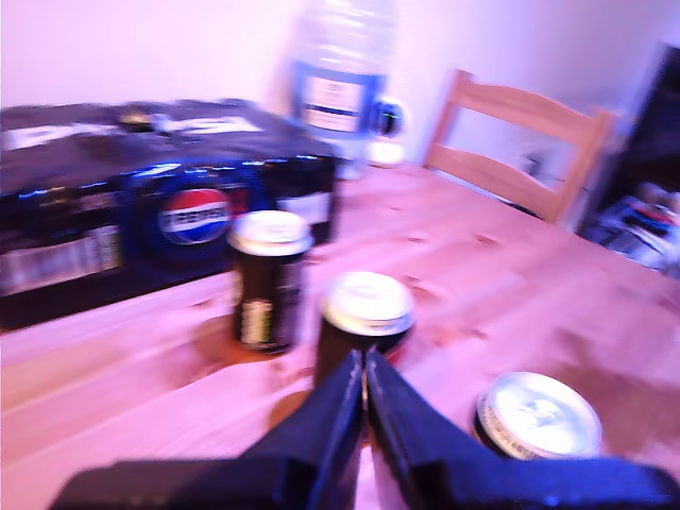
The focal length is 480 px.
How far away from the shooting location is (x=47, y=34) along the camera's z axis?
0.560 meters

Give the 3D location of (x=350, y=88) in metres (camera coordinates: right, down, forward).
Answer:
(0.004, -0.257, 0.717)

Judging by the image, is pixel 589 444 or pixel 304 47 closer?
pixel 589 444

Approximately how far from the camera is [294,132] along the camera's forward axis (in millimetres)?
607

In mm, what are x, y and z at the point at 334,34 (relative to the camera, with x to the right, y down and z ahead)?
(-19, -325, 693)

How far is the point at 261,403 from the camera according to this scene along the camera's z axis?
378 millimetres

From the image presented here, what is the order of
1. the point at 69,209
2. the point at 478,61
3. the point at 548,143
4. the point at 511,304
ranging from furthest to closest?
the point at 548,143
the point at 478,61
the point at 511,304
the point at 69,209

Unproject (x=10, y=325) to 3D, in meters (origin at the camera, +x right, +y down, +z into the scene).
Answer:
(-0.282, 0.054, 0.403)

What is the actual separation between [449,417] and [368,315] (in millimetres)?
144

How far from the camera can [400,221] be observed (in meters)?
0.706

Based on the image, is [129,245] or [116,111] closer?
[129,245]

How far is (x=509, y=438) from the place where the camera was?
0.802 feet

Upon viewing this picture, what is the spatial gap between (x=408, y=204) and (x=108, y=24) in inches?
18.54

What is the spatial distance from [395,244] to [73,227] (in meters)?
0.377

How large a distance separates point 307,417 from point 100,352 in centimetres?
38.0

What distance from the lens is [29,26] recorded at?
21.42 inches

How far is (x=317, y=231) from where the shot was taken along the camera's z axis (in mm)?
590

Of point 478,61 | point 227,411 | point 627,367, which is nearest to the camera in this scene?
point 227,411

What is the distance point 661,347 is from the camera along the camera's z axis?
52.0 centimetres

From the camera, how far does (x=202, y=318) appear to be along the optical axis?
455mm

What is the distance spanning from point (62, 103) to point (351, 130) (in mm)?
393

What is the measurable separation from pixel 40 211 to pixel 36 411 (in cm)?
15.3

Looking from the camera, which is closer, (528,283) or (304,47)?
(528,283)
